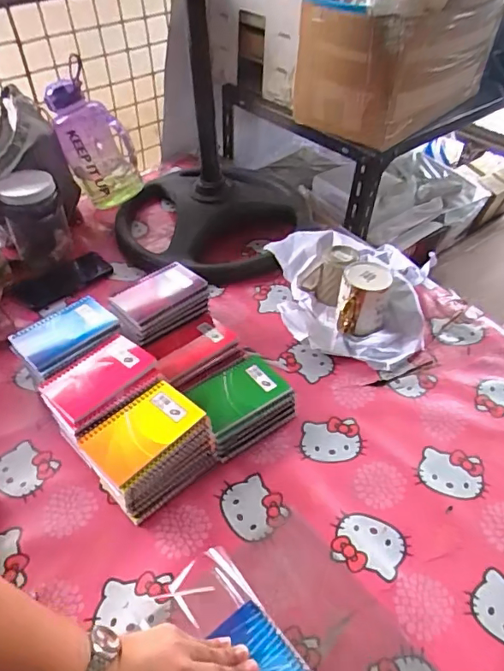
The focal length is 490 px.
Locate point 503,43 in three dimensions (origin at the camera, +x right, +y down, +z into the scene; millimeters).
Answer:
(577, -670, 1147)

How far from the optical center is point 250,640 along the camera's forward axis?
456 millimetres

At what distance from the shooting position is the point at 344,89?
896 millimetres

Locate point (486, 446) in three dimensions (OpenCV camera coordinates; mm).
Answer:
(316, 150, 664)

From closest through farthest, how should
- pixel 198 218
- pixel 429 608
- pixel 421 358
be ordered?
pixel 429 608 → pixel 421 358 → pixel 198 218

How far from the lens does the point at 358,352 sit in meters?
0.78

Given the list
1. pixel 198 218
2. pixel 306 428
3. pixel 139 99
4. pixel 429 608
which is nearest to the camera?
pixel 429 608

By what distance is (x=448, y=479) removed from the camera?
634 mm

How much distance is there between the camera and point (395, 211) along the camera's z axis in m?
1.15

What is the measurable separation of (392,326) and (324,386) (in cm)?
16.7

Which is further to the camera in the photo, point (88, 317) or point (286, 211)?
point (286, 211)

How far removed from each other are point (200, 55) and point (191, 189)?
26.2 cm

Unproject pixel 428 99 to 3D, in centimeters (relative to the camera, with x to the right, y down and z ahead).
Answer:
(33.3, -44.5, 94.1)

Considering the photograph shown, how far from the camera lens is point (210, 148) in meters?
1.20

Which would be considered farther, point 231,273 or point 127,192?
point 127,192

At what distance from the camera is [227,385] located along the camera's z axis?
2.236 feet

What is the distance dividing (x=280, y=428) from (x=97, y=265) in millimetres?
508

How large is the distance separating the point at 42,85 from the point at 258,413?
2.524ft

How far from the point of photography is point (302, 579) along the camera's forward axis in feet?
1.80

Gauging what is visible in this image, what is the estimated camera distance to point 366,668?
0.48 m

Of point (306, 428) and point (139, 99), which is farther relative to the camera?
point (139, 99)

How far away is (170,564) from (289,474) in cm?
18.1

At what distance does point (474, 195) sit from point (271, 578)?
1.07 meters
